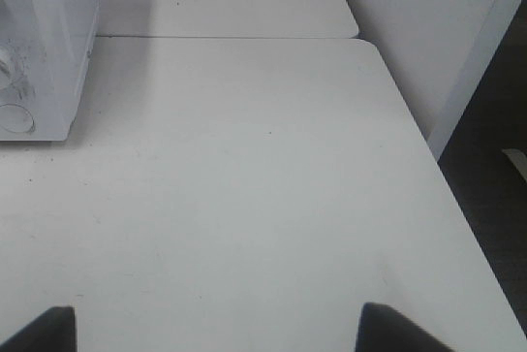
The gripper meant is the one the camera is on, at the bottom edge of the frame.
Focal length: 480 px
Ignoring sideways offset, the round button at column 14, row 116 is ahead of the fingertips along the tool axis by 39.0 centimeters.
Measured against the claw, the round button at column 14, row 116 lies left.
